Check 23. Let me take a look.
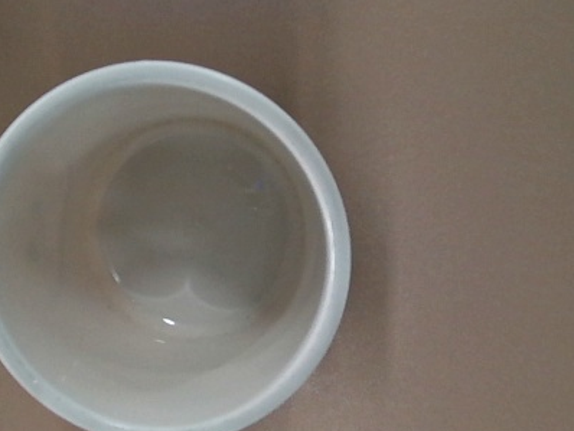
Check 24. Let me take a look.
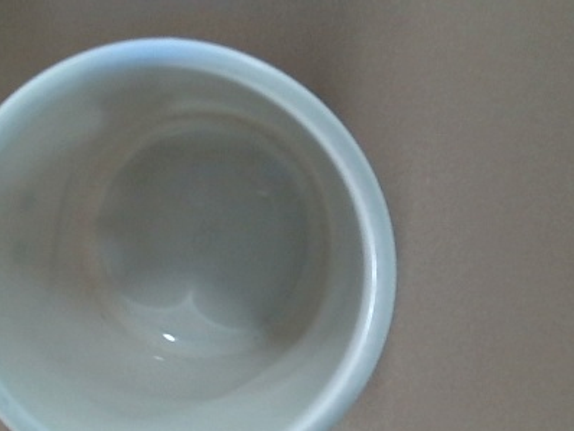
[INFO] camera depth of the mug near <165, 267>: 7.7 in
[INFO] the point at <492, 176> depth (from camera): 7.9 in
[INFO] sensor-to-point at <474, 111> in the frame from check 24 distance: 7.9 in
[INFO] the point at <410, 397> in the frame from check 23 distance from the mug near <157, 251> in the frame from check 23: 4.6 in
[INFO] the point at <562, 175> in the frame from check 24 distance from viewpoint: 8.0 in
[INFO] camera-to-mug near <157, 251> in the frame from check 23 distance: 8.6 in
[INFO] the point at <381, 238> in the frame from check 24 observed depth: 4.6 in
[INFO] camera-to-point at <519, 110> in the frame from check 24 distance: 7.9 in
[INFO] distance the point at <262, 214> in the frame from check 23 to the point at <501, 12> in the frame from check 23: 4.6 in
